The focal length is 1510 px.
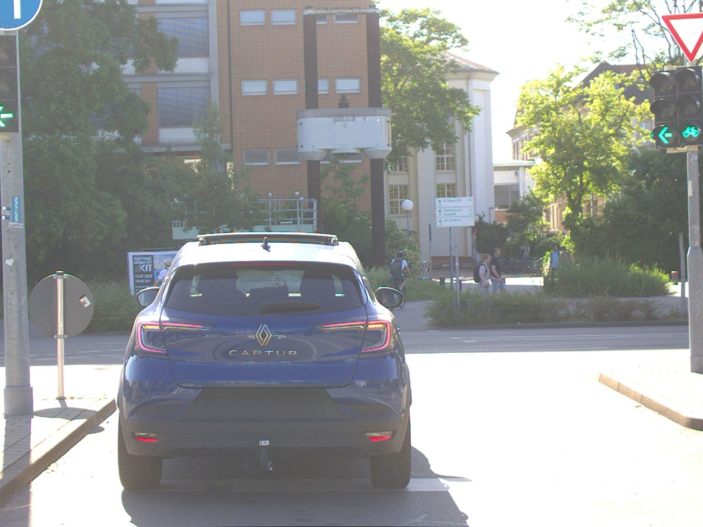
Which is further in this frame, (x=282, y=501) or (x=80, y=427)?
(x=80, y=427)

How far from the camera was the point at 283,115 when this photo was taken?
257ft

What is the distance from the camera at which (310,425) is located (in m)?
8.51

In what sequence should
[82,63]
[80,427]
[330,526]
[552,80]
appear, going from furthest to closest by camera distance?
1. [552,80]
2. [82,63]
3. [80,427]
4. [330,526]

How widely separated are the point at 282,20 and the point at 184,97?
645 centimetres

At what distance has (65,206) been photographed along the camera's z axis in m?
51.8

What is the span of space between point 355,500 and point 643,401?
241 inches

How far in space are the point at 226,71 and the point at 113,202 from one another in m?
26.9

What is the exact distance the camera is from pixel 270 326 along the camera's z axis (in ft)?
28.0

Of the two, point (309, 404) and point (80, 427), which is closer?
point (309, 404)

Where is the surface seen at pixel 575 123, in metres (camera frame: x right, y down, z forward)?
(11.15, -6.94, 75.10)

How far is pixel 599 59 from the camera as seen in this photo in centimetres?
6890

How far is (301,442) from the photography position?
8.46m

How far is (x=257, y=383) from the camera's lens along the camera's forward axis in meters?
8.46

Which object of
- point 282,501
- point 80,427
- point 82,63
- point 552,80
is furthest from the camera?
point 552,80

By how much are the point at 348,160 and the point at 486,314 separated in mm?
28320

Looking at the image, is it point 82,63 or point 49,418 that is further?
point 82,63

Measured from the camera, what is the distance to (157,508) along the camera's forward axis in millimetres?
8715

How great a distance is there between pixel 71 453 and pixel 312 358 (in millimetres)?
3026

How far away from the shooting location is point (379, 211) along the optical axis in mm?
66159

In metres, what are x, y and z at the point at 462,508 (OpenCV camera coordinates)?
(0.64, 1.40, 8.70)

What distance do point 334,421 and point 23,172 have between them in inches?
1725

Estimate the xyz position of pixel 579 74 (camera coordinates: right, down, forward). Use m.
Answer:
(10.82, -8.89, 71.54)
